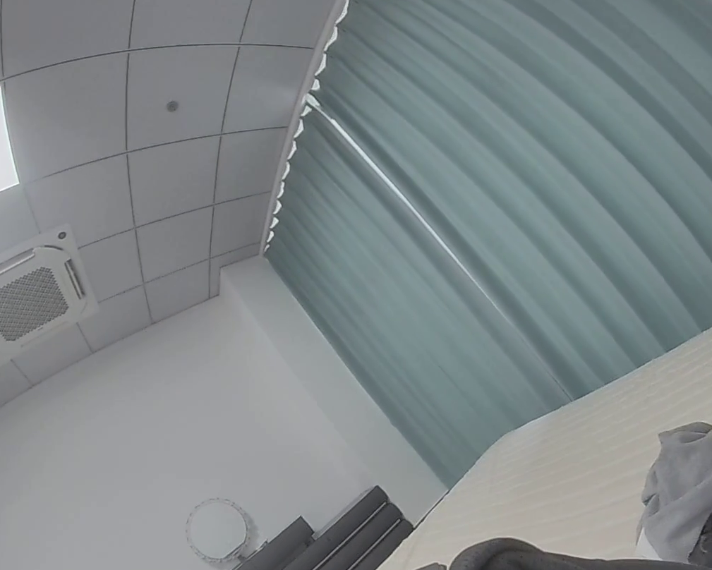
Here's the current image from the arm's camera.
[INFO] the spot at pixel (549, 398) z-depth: 1.77 metres.
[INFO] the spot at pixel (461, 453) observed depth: 2.46 metres.
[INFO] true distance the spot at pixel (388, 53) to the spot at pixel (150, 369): 2.98 metres.
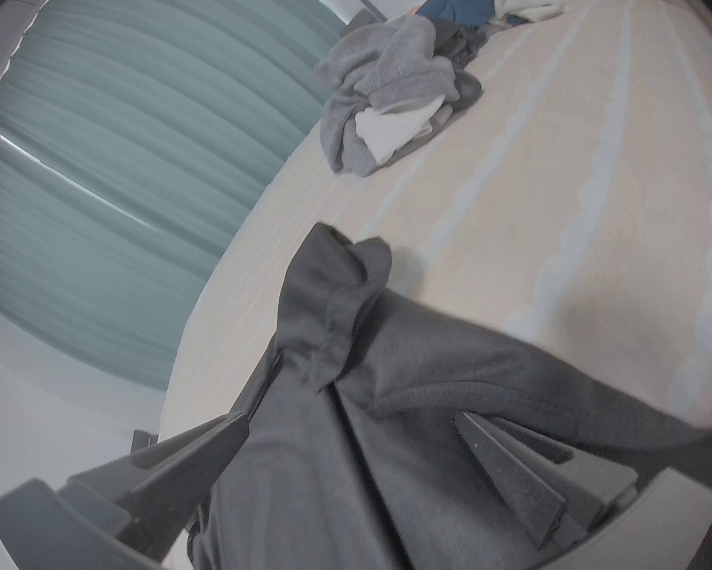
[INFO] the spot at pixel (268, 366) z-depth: 0.20 metres.
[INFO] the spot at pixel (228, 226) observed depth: 1.31 metres.
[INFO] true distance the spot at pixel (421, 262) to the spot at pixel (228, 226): 1.49 metres.
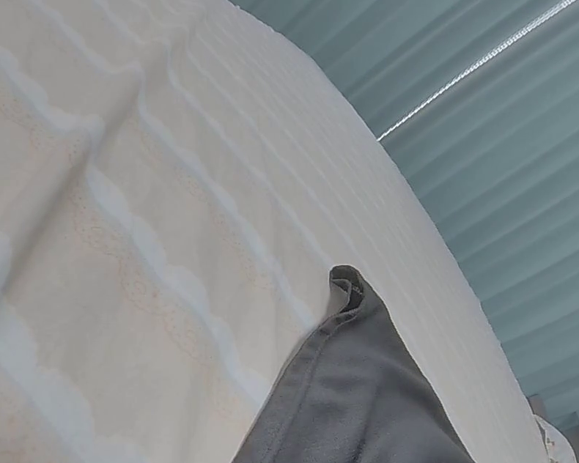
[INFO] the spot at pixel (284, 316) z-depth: 0.21 metres.
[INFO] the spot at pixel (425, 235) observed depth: 0.88 metres.
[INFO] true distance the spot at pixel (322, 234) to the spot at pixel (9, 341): 0.26 metres.
